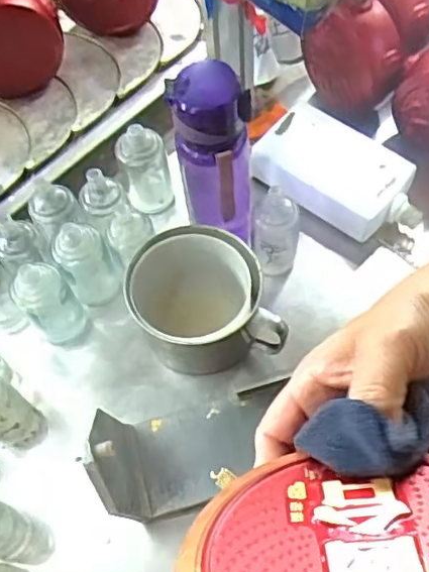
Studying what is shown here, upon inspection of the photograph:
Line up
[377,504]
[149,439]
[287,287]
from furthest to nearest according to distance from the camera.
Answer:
[287,287]
[149,439]
[377,504]

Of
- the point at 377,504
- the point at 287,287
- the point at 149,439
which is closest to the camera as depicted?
the point at 377,504

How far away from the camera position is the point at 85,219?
2.308ft

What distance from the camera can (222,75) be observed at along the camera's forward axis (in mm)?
564

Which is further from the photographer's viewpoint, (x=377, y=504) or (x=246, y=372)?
(x=246, y=372)

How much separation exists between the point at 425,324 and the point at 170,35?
0.745 m

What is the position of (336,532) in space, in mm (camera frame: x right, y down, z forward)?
(43, 88, 209)

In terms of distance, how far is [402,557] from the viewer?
0.195m

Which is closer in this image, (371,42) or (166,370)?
(166,370)

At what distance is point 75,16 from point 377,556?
87.5 cm

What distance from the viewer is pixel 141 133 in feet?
2.369

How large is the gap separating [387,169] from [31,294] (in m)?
0.427

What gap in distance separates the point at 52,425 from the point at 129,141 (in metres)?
0.339

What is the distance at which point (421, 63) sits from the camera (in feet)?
2.346

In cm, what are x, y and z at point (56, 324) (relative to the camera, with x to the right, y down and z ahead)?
(-17.5, 4.4, 69.2)

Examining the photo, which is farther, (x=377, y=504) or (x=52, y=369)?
(x=52, y=369)

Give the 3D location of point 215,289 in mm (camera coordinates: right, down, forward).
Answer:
(1, 4, 698)

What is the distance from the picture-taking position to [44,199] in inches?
27.08

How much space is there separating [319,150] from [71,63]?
360 mm

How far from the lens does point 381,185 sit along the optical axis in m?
0.728

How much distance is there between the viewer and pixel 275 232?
672mm

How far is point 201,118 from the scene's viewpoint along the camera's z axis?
0.569 meters

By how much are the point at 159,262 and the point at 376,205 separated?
0.258m
